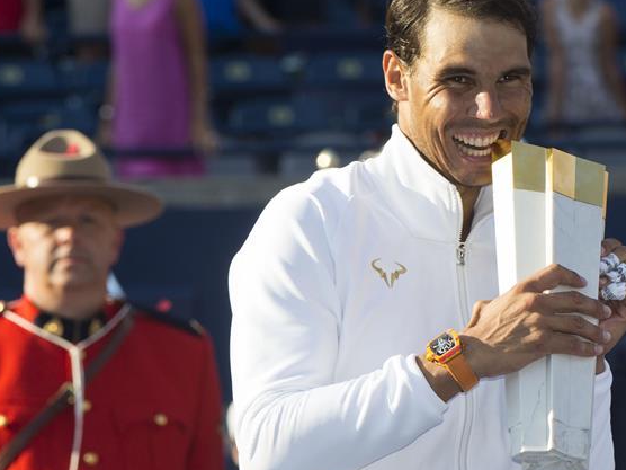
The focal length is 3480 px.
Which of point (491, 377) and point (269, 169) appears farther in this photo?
point (269, 169)

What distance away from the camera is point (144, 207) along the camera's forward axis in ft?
35.7

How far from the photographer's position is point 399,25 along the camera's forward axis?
6046 millimetres

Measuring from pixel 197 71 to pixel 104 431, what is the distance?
7.34 metres

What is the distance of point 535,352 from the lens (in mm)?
5301

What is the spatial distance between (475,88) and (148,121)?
11.3 m

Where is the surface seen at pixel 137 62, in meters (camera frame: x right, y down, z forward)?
(-0.85, -0.84, 16.97)

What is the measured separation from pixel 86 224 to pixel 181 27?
265 inches

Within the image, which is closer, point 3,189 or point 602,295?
point 602,295

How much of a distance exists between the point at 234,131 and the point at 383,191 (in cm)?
1136

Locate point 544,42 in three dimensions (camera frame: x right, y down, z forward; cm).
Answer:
(132, -110, 1977)

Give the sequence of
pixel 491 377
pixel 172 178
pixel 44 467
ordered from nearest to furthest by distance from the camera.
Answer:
pixel 491 377 < pixel 44 467 < pixel 172 178

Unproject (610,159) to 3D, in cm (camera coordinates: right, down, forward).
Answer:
(158, -40, 1838)

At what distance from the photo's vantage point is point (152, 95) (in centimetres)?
1703

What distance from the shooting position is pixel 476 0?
580cm

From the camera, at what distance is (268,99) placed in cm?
1958

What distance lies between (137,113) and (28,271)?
686 cm

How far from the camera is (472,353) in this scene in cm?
535

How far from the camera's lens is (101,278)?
10178mm

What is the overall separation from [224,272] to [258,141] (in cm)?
280

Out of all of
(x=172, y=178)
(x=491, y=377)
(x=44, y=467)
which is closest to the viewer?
(x=491, y=377)

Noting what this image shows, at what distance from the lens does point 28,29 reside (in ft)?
63.7

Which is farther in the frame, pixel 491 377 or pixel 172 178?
pixel 172 178
